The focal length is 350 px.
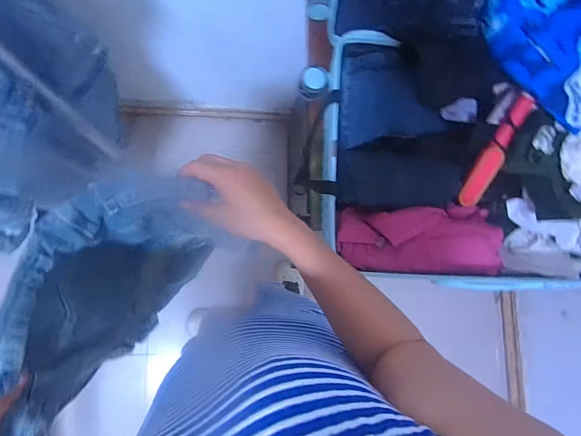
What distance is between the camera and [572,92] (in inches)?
24.82

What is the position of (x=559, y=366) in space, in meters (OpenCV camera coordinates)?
(0.999, 0.550, 1.303)

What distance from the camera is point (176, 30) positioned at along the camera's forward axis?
116.4 cm

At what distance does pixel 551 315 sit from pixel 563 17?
3.754 feet

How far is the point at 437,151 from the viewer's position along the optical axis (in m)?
0.75

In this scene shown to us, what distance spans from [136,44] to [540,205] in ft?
3.94

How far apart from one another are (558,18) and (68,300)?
831 mm

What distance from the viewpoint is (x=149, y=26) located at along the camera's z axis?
1.11m

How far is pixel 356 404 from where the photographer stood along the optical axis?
228 millimetres

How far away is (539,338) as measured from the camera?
1378mm

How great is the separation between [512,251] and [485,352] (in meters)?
1.02

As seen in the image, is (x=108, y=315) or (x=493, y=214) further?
(x=493, y=214)

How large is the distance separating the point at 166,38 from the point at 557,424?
200.4 cm

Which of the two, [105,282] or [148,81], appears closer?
[105,282]

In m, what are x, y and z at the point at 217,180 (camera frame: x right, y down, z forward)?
(-0.077, -0.040, 0.367)

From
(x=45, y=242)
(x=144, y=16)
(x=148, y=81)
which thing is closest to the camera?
(x=45, y=242)

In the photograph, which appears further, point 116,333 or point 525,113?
point 525,113

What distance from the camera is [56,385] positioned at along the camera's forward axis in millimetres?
371

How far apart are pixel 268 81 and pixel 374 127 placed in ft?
2.81

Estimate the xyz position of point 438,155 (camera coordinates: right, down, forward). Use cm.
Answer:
(31.4, -13.3, 74.7)

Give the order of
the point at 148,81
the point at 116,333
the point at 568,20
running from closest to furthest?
the point at 116,333 < the point at 568,20 < the point at 148,81

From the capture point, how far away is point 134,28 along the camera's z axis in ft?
3.60

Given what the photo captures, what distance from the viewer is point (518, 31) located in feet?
1.97
